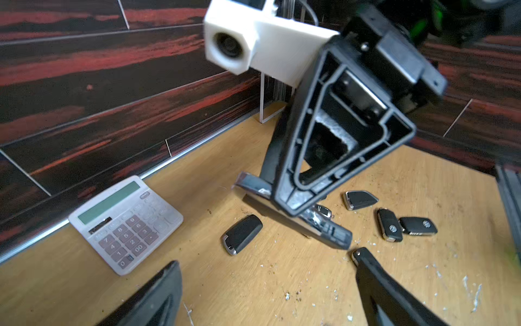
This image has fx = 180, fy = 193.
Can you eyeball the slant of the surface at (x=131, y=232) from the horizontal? 6 degrees
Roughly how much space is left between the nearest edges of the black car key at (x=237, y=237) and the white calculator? 8.5 cm
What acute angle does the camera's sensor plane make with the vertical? 42 degrees
